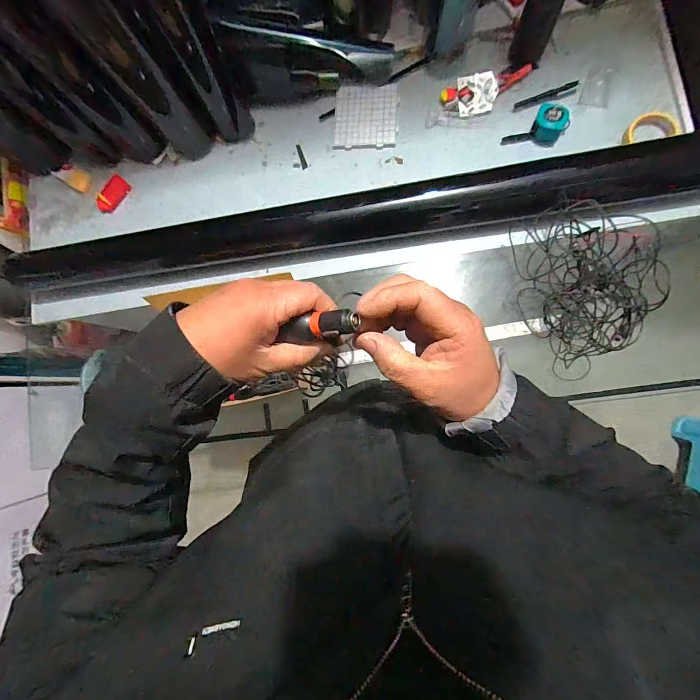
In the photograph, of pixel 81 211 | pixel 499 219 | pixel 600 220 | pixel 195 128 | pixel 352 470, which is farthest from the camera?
pixel 81 211

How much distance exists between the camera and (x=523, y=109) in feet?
2.56

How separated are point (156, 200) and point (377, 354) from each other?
90.8cm

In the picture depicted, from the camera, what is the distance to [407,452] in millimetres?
301

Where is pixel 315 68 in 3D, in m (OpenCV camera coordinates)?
(-0.078, -0.636, 0.792)

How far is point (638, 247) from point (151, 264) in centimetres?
116.2

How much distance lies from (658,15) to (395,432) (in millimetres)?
1060

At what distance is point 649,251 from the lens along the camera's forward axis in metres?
0.66

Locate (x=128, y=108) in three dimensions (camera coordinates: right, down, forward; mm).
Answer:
(-503, -550, 798)

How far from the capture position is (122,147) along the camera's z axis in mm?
878

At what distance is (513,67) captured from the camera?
2.550 feet

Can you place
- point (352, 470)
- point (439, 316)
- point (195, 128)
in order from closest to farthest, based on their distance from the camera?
point (439, 316) < point (352, 470) < point (195, 128)

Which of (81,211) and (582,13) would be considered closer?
(582,13)

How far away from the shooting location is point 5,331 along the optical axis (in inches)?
57.70

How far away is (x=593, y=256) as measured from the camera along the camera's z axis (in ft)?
2.17

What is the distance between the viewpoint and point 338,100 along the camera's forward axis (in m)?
0.82

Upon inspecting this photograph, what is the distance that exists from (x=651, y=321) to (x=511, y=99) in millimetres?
1162

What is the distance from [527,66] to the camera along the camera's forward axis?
2.517 ft

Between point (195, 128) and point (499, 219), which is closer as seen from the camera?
point (499, 219)

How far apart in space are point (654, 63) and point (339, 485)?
108.3 cm

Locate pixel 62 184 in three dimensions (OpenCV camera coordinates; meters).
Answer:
(-0.755, -0.433, 0.921)

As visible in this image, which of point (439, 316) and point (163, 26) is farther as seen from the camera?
point (163, 26)

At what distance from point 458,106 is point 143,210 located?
0.81 metres
